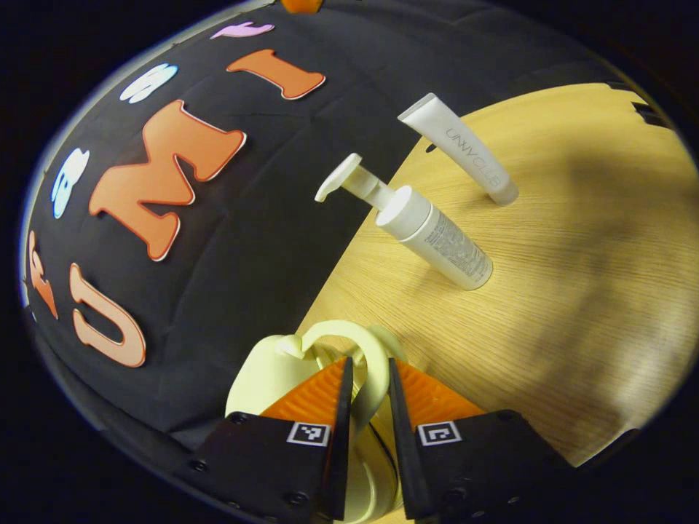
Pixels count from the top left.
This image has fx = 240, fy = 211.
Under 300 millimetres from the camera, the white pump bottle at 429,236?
yes
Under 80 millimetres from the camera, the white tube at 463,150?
no
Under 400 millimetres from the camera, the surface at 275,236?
no
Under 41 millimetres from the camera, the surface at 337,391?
no
